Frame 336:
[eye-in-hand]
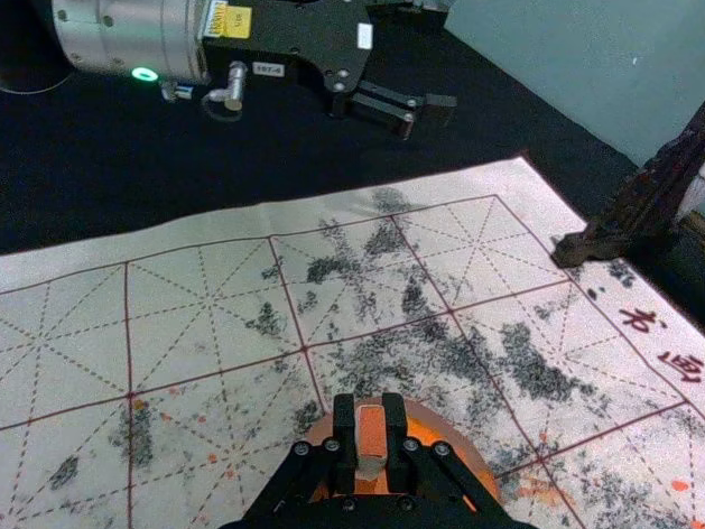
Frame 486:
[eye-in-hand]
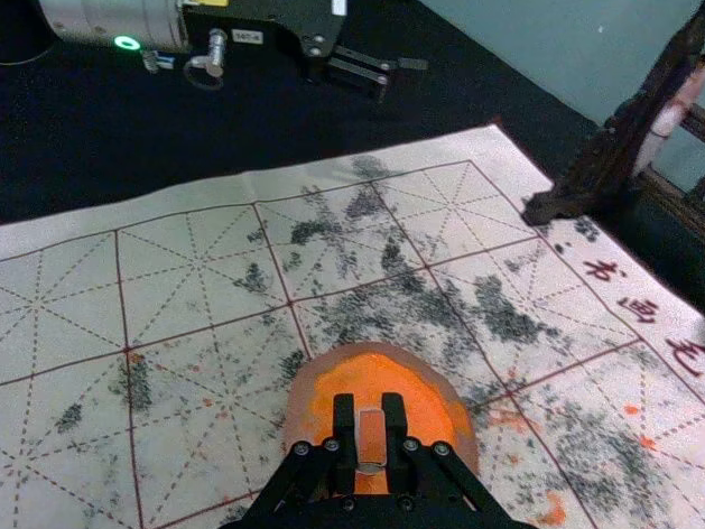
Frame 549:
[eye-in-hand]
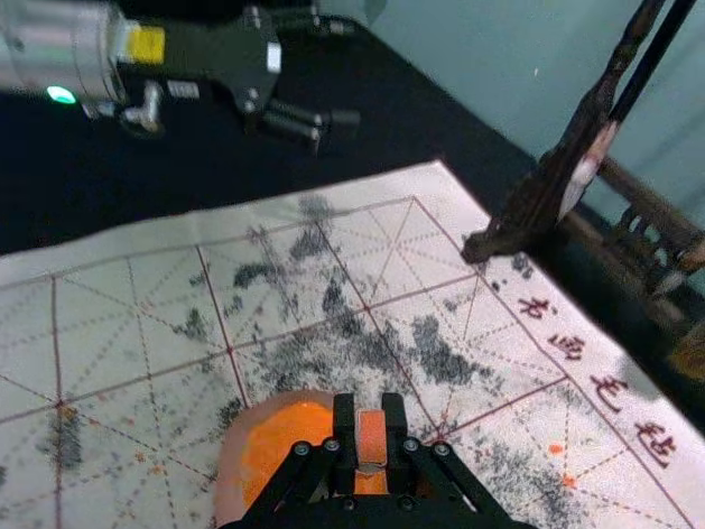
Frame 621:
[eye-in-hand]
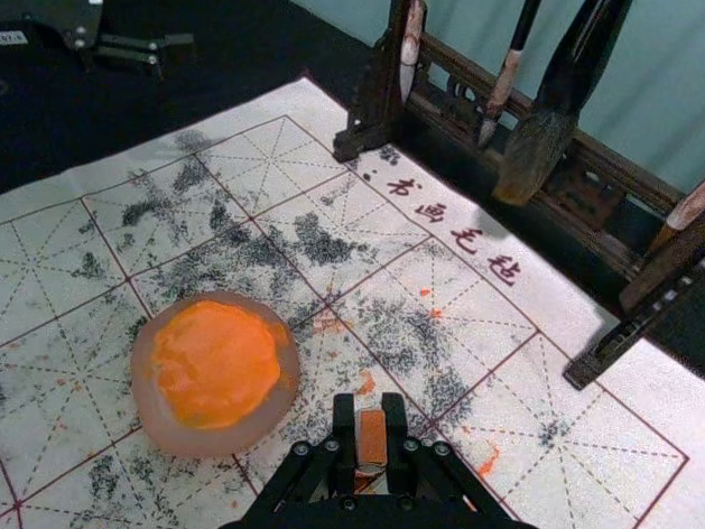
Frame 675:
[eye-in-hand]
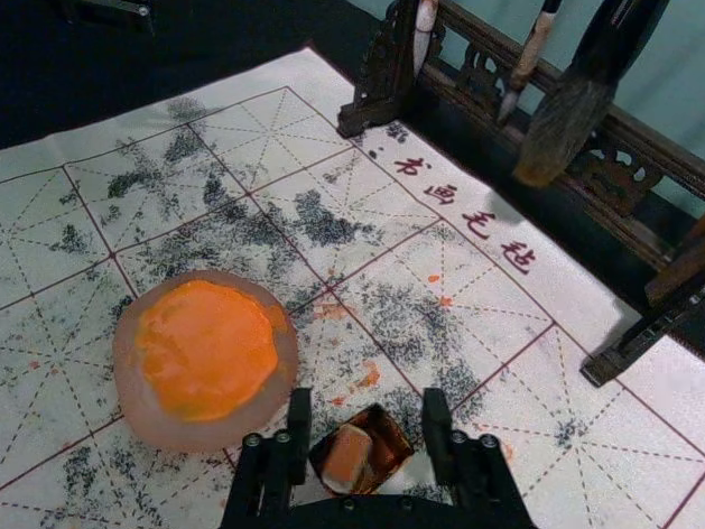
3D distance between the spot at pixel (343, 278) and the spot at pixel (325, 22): 330 millimeters
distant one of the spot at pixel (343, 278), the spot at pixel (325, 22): the spot at pixel (325, 22)
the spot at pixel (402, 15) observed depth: 304 millimeters
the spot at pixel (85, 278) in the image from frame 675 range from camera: 267 millimeters
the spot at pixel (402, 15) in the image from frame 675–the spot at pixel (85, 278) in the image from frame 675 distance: 272 millimeters
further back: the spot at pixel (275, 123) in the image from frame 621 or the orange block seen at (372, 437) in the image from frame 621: the spot at pixel (275, 123) in the image from frame 621
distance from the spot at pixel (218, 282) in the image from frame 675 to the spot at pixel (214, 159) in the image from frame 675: 127 millimeters
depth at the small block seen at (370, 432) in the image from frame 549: 150 millimeters
